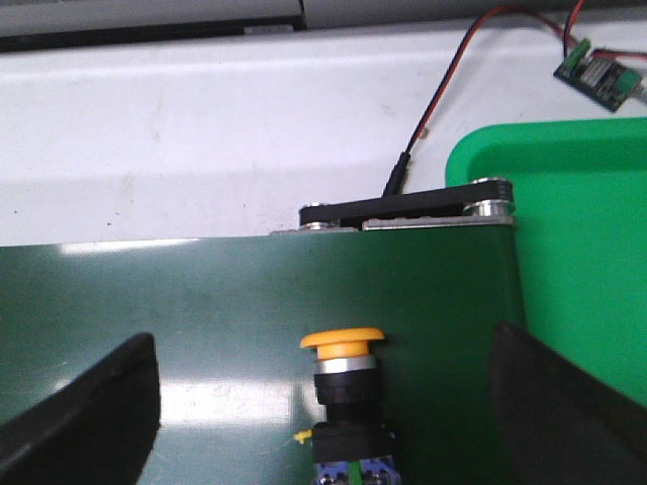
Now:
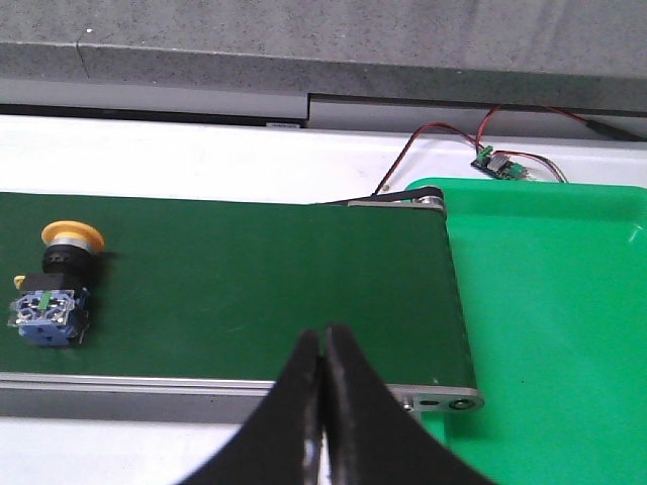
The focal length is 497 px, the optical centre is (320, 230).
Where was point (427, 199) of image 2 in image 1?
[487, 205]
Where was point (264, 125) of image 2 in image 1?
[241, 33]
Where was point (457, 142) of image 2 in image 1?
[534, 31]
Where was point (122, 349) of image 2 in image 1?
out of view
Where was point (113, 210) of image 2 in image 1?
[28, 270]
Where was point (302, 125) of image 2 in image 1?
[297, 25]
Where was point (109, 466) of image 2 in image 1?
out of view
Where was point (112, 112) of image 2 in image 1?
[30, 40]
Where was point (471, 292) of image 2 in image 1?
[549, 308]
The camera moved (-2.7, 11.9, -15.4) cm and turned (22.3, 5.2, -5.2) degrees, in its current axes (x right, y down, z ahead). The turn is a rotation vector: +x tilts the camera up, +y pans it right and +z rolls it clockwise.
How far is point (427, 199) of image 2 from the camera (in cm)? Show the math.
Same point in image 1: (487, 205)
Lens distortion: small
Without the rotation = (487, 205) rotated by (-22.3, -5.2, 5.2) degrees = (439, 417)
Disparity in y = 417 − 199 = 218 px
Pixels from centre = 417 − 230 = 187 px
Depth = (focal length × move down − pixels from centre × move ahead) ÷ disparity = (497 × 11.9 − 187 × (-15.4)) ÷ 218 = (5914.3 − (-2879.8)) ÷ 218 = 8794.1 ÷ 218 = 40.3 cm
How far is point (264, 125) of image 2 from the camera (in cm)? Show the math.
Same point in image 1: (241, 33)
Lens distortion: small
Without the rotation = (241, 33) rotated by (-22.3, -5.2, 5.2) degrees = (210, 226)
Disparity in y = 226 − 125 = 101 px
Pixels from centre = 226 − 230 = -4 px
Depth = (focal length × move down − pixels from centre × move ahead) ÷ disparity = (497 × 11.9 − (-4) × (-15.4)) ÷ 101 = (5914.3 − 61.6) ÷ 101 = 5852.7 ÷ 101 = 57.9 cm
